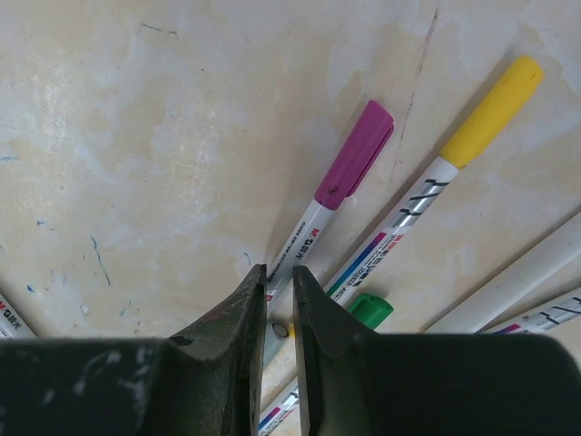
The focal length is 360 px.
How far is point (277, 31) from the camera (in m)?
0.12
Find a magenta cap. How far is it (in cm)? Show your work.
Pixel: (372, 131)
Edge pixels: (327, 207), (384, 110)
Span in the image = √((384 − 327)² + (207 − 110)²) = 113 px
True span ≈ 4.2 cm
Depth = focal length × true span ÷ span in the image = 360 × 4.2 ÷ 113 = 13.4 cm
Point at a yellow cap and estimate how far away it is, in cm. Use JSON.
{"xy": [521, 79], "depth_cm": 12.2}
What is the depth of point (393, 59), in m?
0.13
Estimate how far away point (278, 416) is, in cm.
17.9
